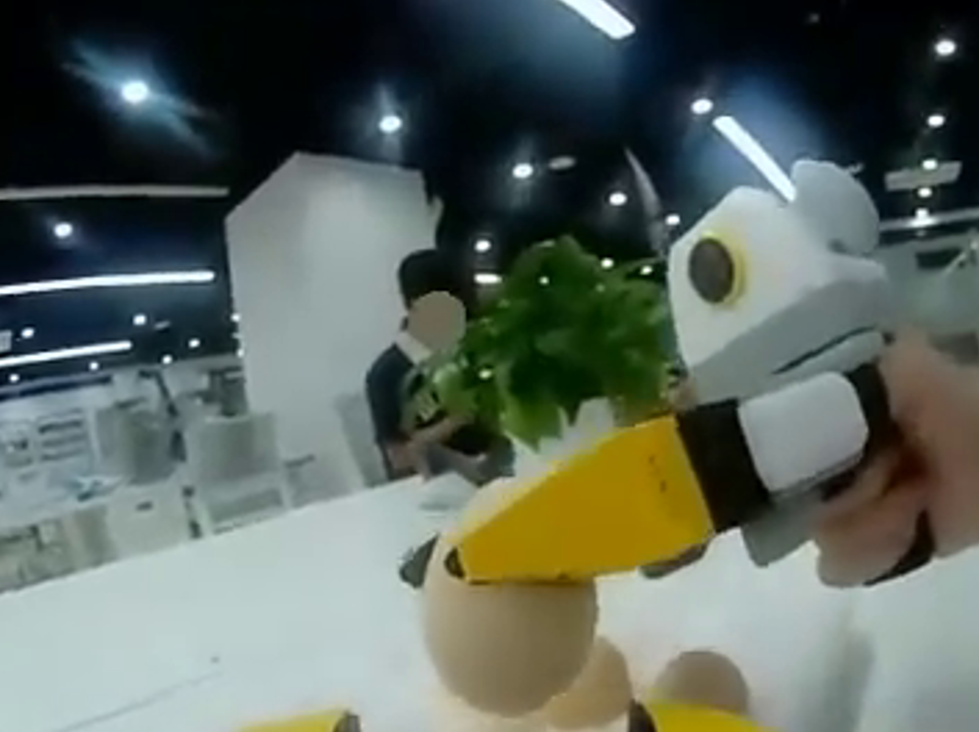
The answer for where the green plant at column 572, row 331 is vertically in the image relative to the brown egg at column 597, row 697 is up.
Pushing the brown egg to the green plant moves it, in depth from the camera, farther
